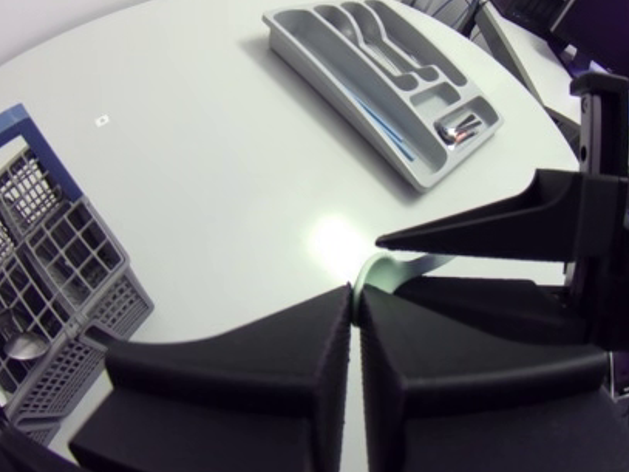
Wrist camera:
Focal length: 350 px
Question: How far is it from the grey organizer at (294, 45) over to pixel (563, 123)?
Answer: 766 mm.

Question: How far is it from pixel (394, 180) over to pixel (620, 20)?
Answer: 1069 mm.

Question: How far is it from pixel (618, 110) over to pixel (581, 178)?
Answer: 37 mm.

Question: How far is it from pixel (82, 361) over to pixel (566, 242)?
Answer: 310 mm.

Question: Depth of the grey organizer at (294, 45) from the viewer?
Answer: 436 mm.

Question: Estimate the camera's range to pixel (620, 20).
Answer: 631 mm.

